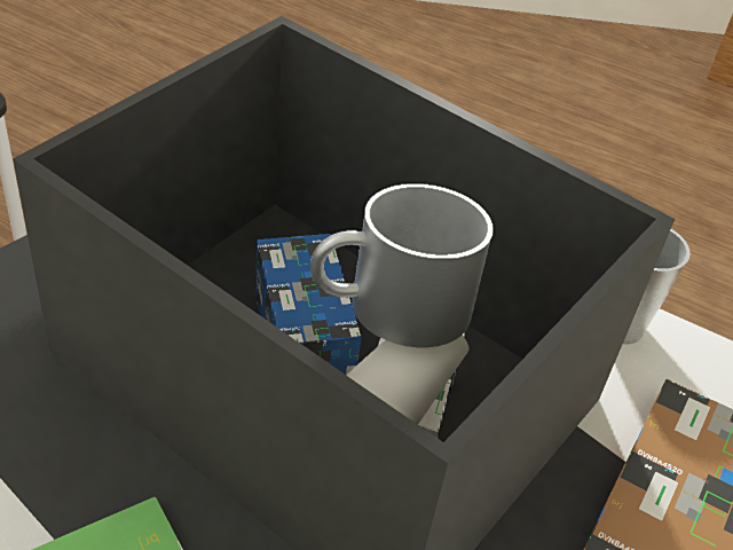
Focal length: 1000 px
The depth of pixel (645, 210) is 767 mm.
The depth of pixel (533, 233) is 848 mm.
The depth of the mug at (408, 280) is 685 mm.
